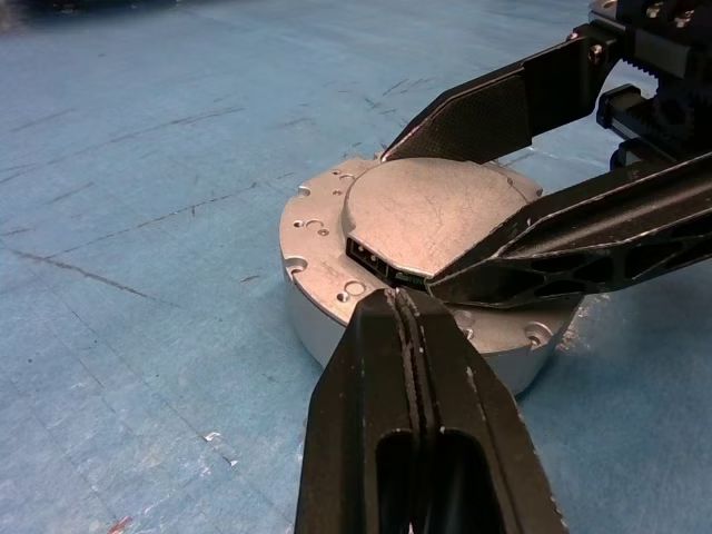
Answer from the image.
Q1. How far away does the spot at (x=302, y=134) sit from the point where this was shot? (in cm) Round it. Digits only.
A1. 25

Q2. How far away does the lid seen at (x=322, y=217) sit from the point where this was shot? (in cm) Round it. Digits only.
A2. 13

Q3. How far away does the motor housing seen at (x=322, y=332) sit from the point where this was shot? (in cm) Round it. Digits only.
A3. 11

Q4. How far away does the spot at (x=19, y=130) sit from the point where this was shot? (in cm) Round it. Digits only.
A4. 24

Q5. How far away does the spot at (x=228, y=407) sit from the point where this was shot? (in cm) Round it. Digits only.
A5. 12

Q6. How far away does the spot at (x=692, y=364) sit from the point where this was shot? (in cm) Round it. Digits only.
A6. 14

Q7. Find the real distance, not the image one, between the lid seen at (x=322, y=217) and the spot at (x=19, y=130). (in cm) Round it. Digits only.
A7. 22

